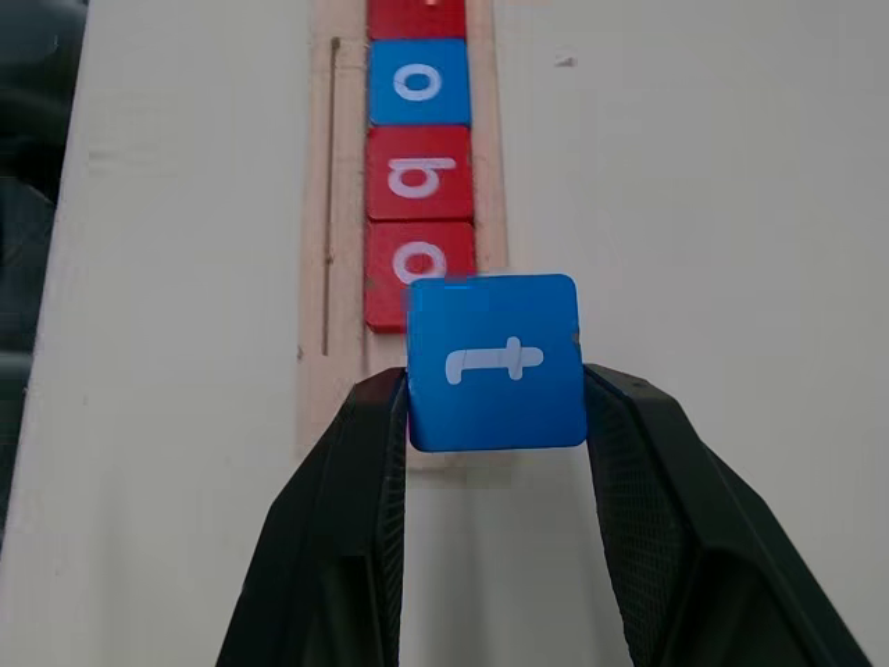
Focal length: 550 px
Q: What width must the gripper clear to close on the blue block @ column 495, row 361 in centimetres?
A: approximately 3.0 cm
